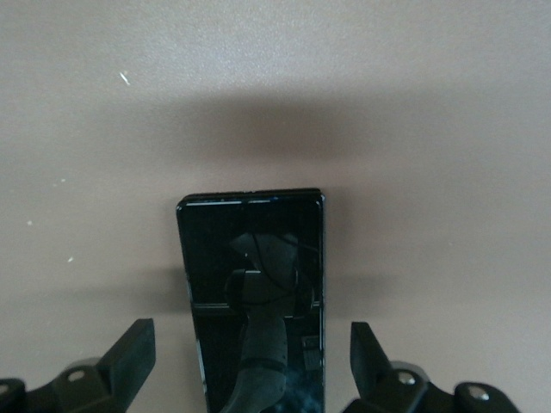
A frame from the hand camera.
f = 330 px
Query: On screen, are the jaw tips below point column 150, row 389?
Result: no
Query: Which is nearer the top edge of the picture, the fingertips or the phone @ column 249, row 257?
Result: the phone @ column 249, row 257
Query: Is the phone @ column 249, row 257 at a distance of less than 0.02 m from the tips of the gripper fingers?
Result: no
